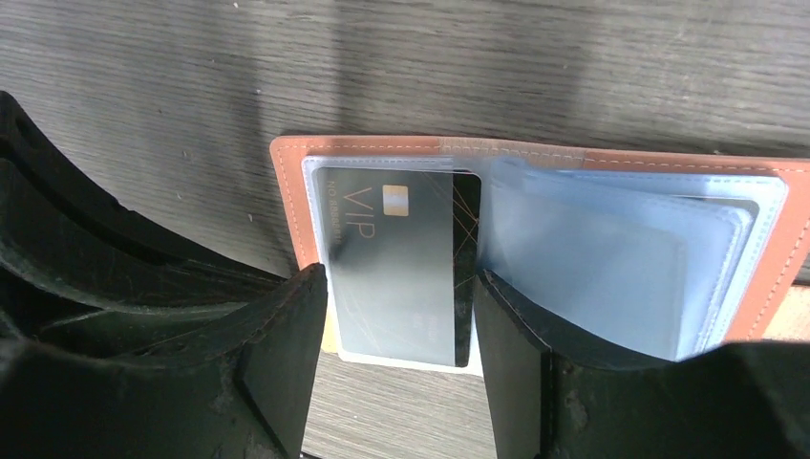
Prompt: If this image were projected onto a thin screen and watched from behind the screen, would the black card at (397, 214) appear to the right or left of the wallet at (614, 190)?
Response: right

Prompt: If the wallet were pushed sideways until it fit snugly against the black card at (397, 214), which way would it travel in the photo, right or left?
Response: left

